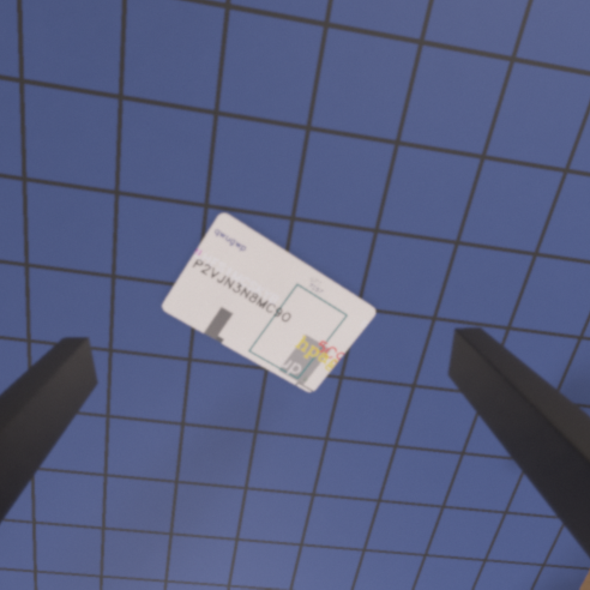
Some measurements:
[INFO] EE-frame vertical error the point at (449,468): down: 113mm
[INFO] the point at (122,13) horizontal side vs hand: left
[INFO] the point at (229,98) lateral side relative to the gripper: left
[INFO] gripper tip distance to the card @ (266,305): 64mm
